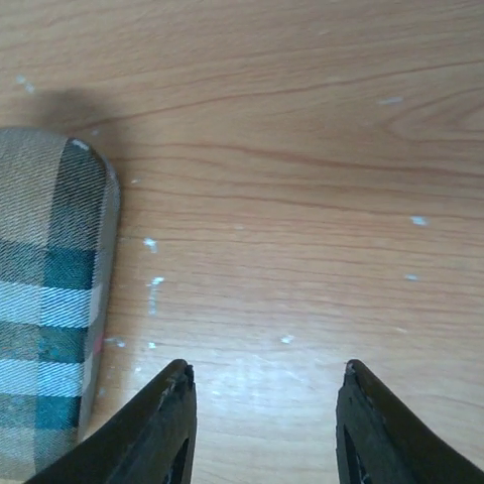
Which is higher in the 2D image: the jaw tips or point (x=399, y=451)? The jaw tips
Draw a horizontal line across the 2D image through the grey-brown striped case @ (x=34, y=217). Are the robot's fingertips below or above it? Below
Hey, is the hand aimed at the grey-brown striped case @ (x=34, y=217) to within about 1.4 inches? No
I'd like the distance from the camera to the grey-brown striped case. 6 inches
